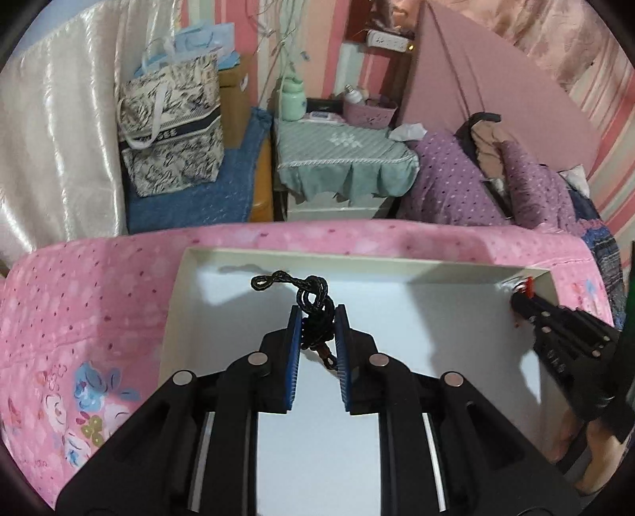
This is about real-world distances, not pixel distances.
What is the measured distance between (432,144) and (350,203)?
372 mm

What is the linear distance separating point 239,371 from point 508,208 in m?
0.943

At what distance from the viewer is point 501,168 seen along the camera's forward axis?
69.4 cm

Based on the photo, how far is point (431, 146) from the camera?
28.60 inches

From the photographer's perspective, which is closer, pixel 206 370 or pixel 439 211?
pixel 206 370

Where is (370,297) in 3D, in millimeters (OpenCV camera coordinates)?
(38, 31, 170)

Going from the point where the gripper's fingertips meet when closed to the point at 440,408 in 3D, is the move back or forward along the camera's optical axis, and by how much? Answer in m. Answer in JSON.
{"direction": "back", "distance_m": 0.074}

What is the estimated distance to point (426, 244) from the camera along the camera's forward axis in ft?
0.631

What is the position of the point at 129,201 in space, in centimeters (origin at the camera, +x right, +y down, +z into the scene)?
(-52.1, -14.5, 52.1)

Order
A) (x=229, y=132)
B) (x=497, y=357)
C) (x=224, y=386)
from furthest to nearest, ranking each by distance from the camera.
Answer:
(x=229, y=132)
(x=497, y=357)
(x=224, y=386)

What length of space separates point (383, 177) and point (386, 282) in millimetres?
663

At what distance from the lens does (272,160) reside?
739mm

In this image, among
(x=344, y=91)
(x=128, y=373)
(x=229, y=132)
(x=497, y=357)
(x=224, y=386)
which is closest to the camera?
(x=224, y=386)

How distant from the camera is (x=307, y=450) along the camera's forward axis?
0.380ft

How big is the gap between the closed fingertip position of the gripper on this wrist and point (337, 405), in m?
0.062

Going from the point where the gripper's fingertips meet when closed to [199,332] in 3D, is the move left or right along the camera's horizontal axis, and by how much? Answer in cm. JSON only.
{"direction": "left", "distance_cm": 7.7}

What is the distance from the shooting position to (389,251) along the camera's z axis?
18.5 cm

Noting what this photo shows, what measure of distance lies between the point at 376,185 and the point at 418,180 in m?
0.145

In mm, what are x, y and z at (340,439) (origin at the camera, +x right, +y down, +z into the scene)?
(15, 117, 121)

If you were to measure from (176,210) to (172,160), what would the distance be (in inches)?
4.91

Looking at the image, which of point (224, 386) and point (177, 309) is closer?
point (224, 386)

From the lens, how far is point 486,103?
2.258 ft

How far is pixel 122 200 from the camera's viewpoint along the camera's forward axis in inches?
13.56

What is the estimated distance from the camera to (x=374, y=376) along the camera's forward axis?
0.231 feet

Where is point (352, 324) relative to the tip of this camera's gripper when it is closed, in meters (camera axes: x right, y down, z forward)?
(0.024, 0.013, 0.029)

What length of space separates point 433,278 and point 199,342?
6.82 inches

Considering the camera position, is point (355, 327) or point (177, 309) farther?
point (355, 327)
